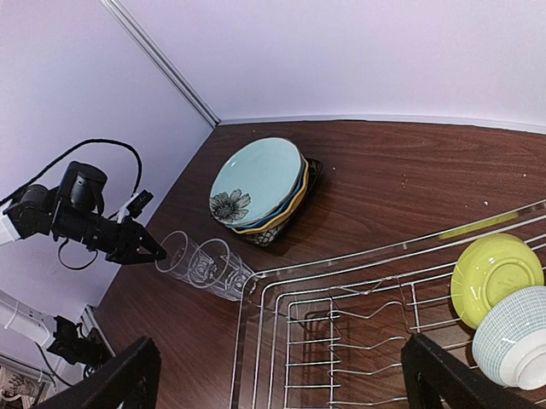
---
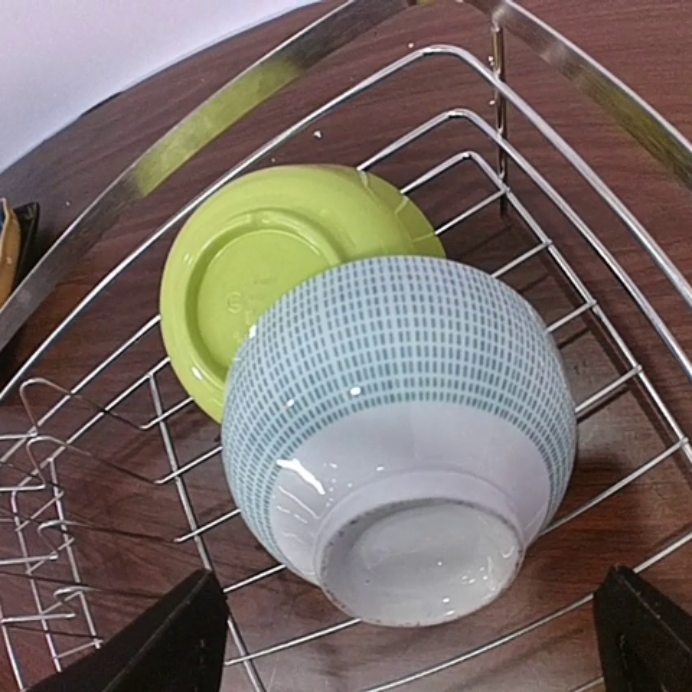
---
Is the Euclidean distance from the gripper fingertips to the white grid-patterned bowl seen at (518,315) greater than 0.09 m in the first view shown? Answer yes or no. yes
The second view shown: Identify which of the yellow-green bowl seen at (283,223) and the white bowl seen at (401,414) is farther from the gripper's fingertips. the yellow-green bowl
